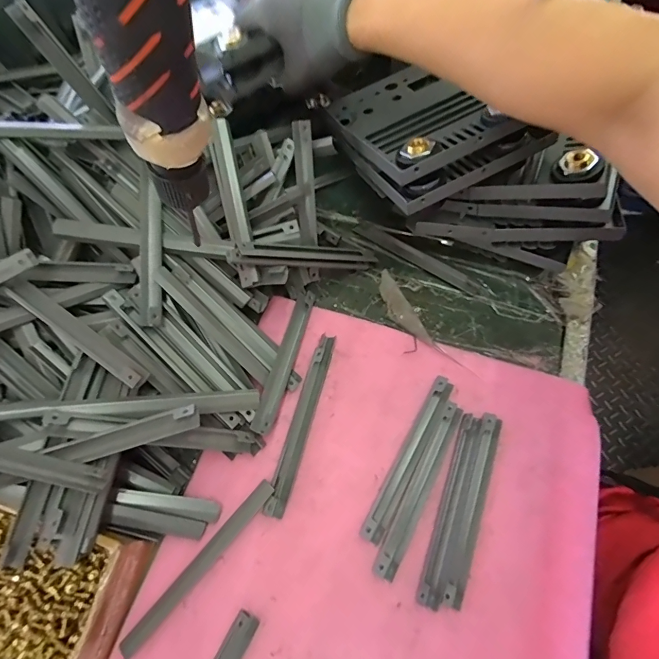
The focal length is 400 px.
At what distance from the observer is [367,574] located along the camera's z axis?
0.306 m

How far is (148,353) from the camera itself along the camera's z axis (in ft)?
1.058

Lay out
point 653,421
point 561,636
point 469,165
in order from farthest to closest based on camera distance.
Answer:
point 653,421, point 469,165, point 561,636

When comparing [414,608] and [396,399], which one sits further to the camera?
[396,399]

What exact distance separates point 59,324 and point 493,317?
1.237 feet

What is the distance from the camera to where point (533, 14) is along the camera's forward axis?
26.0 cm

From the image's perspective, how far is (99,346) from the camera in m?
0.306

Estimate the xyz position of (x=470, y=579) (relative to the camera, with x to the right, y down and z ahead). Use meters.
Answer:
(0.105, 0.186, 0.298)

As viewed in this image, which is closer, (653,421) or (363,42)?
(363,42)

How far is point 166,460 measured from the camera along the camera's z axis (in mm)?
337

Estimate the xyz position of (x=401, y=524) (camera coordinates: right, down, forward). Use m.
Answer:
(0.058, 0.156, 0.320)

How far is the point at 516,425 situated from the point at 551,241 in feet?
0.562

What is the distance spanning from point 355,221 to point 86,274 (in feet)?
0.884

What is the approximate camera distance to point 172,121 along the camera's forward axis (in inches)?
7.26

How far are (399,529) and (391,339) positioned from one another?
6.41 inches

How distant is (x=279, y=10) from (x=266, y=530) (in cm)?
43.4

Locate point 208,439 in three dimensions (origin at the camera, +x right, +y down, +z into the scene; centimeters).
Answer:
(-9.8, 8.9, 32.2)

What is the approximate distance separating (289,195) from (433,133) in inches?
5.65

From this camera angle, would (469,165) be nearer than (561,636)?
No

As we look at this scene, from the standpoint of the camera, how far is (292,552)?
31.2 cm

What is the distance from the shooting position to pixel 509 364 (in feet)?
1.197

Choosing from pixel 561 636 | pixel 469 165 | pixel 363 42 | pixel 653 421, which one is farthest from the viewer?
pixel 653 421

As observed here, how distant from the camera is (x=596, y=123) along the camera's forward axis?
0.878 feet
